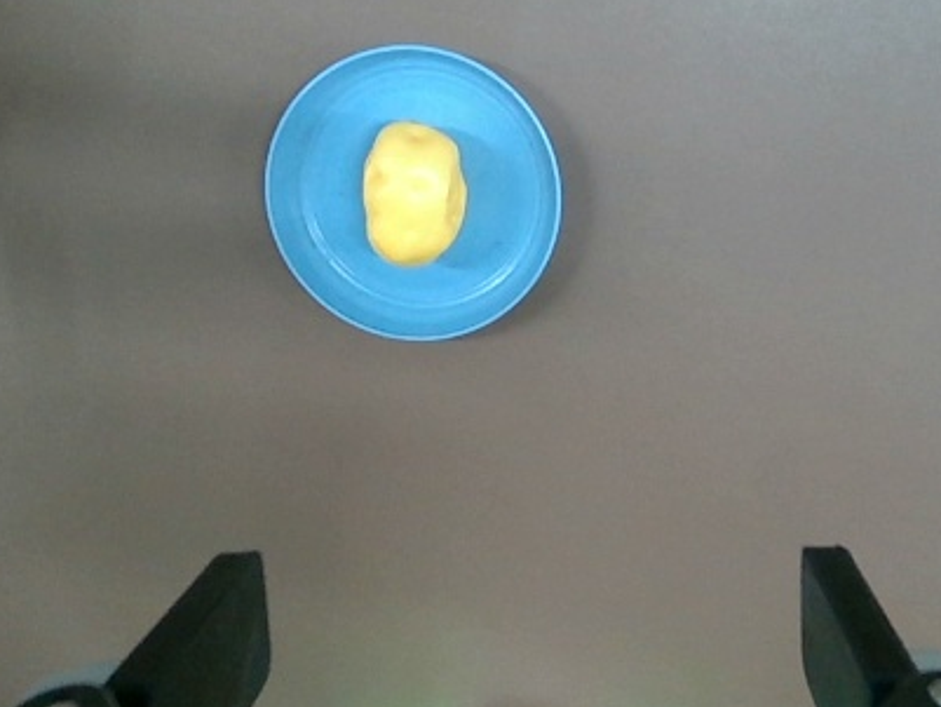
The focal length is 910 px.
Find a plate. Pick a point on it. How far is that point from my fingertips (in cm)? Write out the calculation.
Where the fingertips would meet: pixel (535, 564), depth ≈ 16.4 cm
Plate: pixel (435, 88), depth ≈ 60.4 cm
Forward = object depth − fingertip depth = 60.4 − 16.4 = 44.0 cm
Right of the fingertips ≈ -9.5 cm
Down from the fingertips ≈ -15.6 cm
Total distance = √(forward² + right² + down²) = √(44.0² + (-9.5)² + (-15.6)²) = 47.6 cm
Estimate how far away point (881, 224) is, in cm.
61.6
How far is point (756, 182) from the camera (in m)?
0.614
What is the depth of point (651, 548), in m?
0.678
